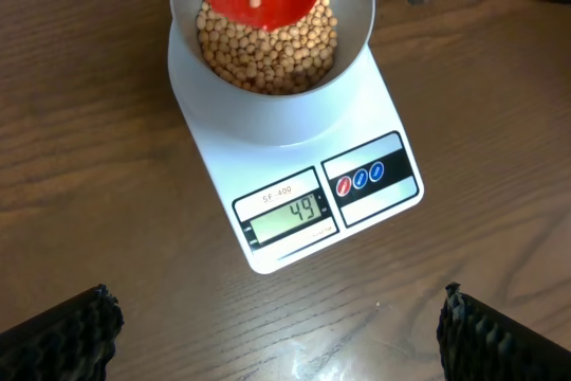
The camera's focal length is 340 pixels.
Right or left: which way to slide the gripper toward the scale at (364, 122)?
right
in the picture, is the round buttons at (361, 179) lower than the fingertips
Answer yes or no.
no
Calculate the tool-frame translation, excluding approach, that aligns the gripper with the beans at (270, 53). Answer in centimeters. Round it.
1cm left; 5cm up
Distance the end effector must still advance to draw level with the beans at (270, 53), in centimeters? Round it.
17cm
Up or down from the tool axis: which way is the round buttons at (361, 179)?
down
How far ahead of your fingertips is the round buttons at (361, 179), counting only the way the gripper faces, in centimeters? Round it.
17cm
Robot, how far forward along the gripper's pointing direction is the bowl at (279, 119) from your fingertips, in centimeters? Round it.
15cm
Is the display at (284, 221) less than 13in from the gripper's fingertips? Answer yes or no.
yes
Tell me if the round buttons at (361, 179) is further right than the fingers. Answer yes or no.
yes
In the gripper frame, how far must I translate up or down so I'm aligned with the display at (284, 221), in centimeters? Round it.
6cm down
